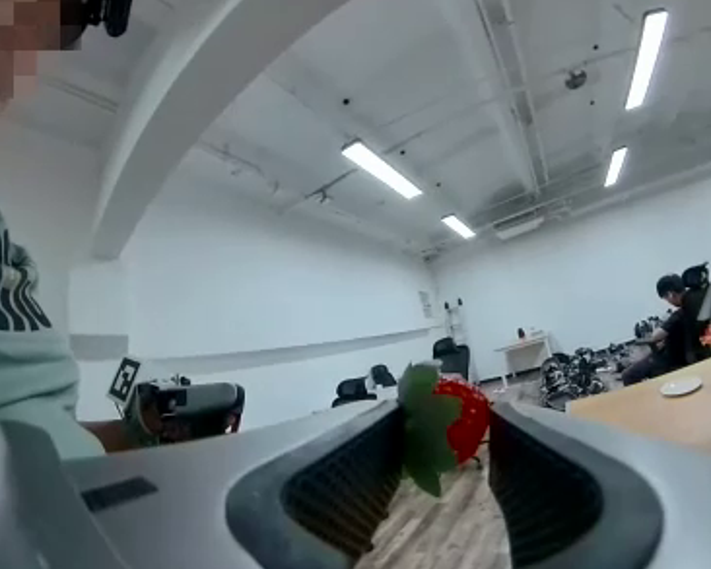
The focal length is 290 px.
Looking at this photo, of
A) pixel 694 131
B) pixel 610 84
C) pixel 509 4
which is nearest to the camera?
pixel 509 4

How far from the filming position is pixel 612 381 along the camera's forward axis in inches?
104.73

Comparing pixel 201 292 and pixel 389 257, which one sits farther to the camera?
pixel 389 257

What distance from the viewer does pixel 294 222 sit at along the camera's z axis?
147.28 inches

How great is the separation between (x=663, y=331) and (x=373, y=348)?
3.564m

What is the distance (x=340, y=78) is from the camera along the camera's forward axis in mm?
2272

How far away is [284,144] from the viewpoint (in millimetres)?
2826

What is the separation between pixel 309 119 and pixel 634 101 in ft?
10.255

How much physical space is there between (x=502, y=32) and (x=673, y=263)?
5.096 meters

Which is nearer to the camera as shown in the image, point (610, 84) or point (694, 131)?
point (610, 84)

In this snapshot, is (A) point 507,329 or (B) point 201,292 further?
(A) point 507,329

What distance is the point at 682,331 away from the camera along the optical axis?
1205mm

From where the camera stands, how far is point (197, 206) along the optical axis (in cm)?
278.4

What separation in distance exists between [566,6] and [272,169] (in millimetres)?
3337

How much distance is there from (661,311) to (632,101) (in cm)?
410.5

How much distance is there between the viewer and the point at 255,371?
288.2 centimetres

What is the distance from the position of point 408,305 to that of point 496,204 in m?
2.563

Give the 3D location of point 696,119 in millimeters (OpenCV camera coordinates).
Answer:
(5917, -3054, 2456)

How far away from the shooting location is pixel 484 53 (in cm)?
196.0

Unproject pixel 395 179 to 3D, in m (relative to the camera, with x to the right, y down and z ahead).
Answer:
(0.370, -1.063, 2.855)

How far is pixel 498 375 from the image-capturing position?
17.664 ft

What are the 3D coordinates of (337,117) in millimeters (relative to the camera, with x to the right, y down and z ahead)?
(-241, -1563, 2599)

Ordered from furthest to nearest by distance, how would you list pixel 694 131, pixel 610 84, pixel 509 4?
1. pixel 694 131
2. pixel 610 84
3. pixel 509 4
